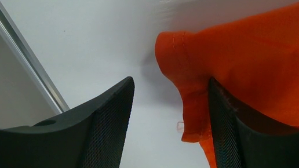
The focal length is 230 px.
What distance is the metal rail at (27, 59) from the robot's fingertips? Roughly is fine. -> roughly 5 inches
